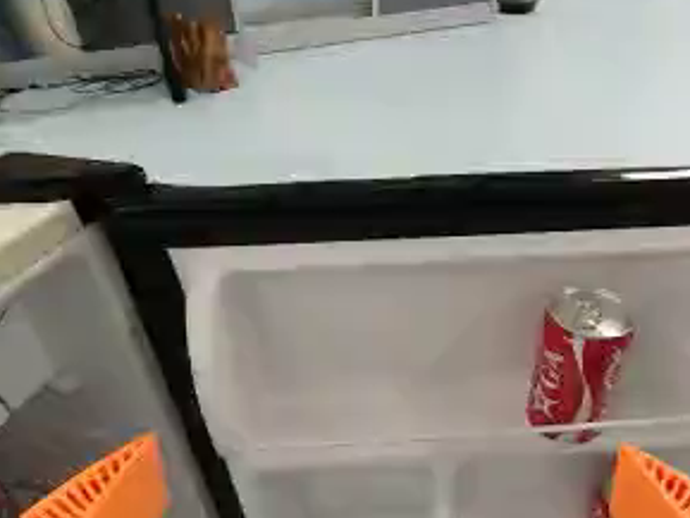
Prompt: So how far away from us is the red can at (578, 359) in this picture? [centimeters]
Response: About 34.9 cm

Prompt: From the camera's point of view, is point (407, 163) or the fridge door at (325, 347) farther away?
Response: Point (407, 163)

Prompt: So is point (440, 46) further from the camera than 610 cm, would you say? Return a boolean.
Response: False

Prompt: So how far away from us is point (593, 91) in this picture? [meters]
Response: About 2.809 m

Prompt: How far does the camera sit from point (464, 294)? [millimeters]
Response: About 370 mm

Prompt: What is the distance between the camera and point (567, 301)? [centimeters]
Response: About 35.8 cm

